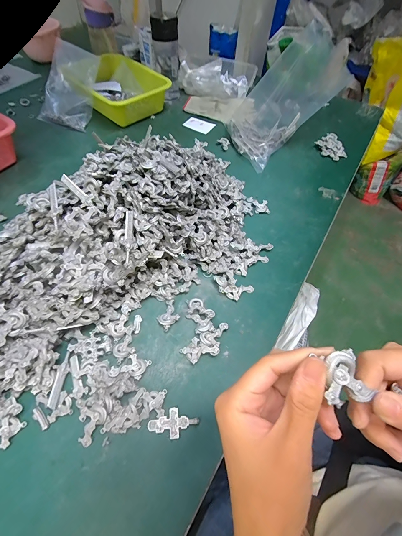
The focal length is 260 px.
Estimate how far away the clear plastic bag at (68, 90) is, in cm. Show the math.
Edge pixels: (81, 48), (62, 125)
Actual size ≈ 19.9 cm
Size in the image = √((81 - 62)² + (125 - 48)²) = 79 px
Depth = focal length · actual size / size in the image = 260 · 19.9 / 79 = 65.5 cm
